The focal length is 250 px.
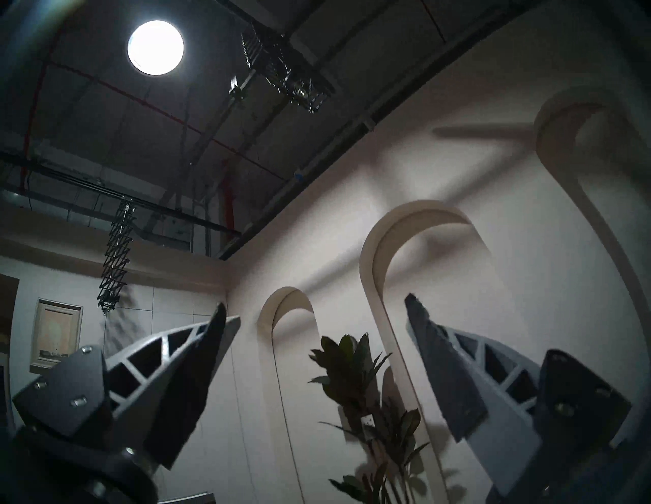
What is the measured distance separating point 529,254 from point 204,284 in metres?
2.86

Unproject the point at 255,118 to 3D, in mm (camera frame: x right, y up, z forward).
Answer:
(-982, 1997, 3495)

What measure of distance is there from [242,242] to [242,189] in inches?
73.62

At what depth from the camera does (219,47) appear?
214.3 centimetres

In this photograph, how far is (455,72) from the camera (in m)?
1.60

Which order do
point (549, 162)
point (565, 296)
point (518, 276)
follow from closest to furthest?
point (565, 296) < point (518, 276) < point (549, 162)

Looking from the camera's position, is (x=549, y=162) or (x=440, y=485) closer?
(x=440, y=485)

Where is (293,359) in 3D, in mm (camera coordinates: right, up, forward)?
(-268, -984, 2242)

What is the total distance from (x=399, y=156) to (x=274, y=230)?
4.703 ft

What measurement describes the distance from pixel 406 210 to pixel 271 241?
1.44m

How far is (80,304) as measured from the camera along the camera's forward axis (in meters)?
1.70

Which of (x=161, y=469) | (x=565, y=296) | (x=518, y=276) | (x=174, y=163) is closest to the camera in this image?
(x=565, y=296)

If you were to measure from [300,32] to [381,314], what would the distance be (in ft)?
11.28

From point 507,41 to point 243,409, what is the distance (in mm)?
3807

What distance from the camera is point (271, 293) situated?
93.97 inches

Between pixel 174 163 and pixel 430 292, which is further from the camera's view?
pixel 174 163

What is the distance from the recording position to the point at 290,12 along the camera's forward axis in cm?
196.4

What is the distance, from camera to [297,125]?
3750mm

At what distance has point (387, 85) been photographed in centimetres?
345.9

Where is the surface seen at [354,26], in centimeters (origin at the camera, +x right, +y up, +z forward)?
(40.7, 291.1, 273.6)

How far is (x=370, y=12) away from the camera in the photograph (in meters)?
2.60

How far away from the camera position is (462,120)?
1.50 m

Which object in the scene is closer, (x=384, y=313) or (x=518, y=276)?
(x=518, y=276)
